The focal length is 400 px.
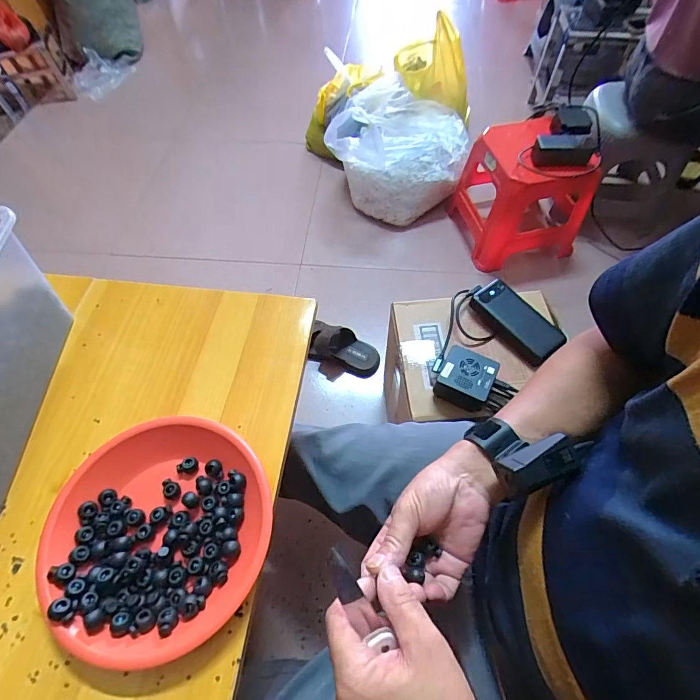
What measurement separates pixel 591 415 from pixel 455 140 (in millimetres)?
988

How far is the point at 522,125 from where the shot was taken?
94.2cm

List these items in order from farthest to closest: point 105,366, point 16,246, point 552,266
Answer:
point 552,266 → point 105,366 → point 16,246

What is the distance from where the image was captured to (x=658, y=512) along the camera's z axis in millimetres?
248

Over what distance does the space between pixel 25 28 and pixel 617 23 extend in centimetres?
173.6

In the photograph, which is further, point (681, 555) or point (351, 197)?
point (351, 197)

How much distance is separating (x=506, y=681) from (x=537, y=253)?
3.239 ft

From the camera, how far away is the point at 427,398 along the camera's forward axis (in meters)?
0.63

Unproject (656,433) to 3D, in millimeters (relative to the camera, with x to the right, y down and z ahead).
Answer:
(199, 54, 260)

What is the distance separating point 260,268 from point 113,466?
0.80 metres

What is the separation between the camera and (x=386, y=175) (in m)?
1.07

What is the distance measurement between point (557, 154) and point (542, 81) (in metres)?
0.72

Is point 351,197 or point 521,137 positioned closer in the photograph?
point 521,137

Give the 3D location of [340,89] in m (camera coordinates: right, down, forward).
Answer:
(-0.029, -0.775, 1.192)

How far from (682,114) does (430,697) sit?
1067 mm

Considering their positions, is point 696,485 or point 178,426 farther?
point 178,426

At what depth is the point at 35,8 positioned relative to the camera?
146.7cm

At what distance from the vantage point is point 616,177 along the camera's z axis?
1031mm

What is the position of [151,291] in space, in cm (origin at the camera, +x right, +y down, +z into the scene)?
(-25.3, -7.5, 51.1)

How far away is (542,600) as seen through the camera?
313mm

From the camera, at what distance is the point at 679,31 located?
82.2cm

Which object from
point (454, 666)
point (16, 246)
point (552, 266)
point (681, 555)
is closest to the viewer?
point (681, 555)

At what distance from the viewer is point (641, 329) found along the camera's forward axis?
328mm
